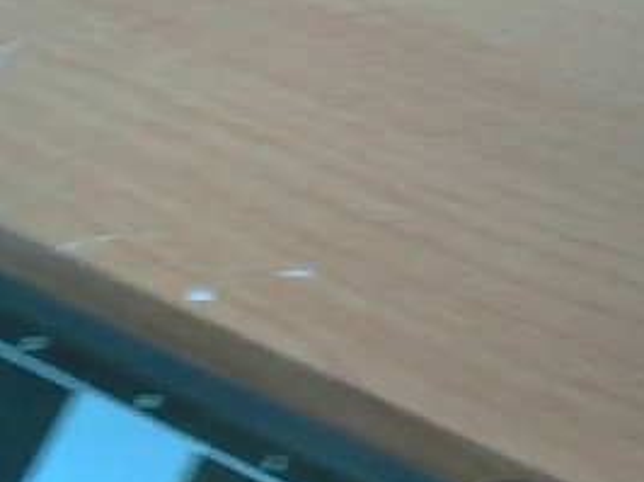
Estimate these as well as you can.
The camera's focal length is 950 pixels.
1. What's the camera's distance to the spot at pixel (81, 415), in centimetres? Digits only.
21.9
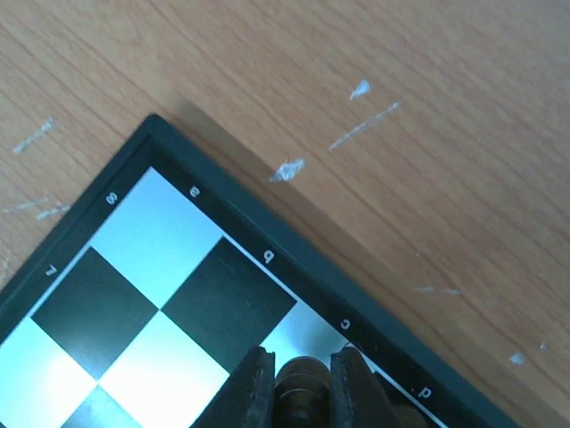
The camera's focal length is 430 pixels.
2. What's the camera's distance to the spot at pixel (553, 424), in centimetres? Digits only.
13.7
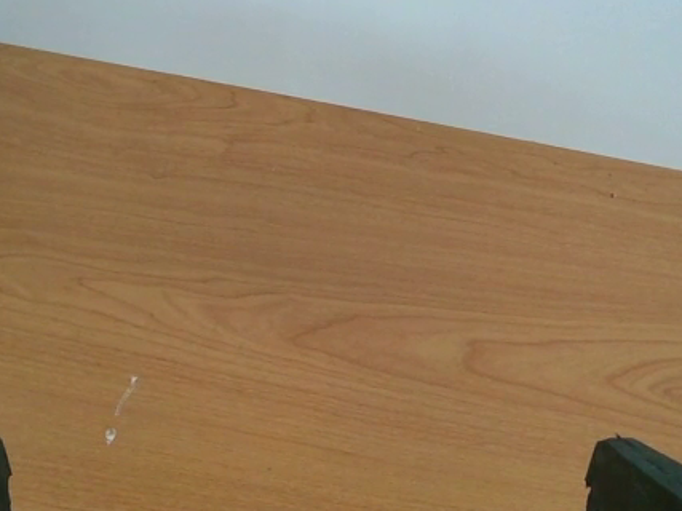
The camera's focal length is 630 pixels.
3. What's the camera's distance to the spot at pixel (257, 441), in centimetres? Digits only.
33.7
